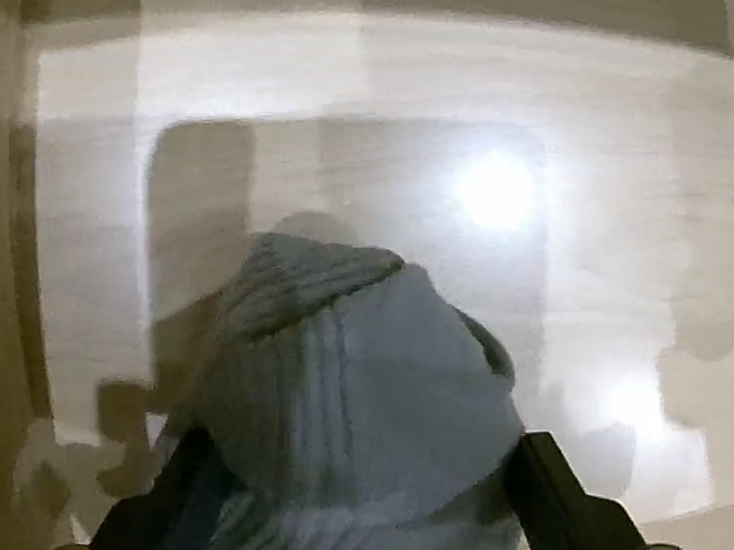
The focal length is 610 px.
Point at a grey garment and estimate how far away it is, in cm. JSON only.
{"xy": [362, 414], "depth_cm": 10.4}
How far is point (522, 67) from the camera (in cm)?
13.0
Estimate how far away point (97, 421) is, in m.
0.129
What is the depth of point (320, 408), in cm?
10.3
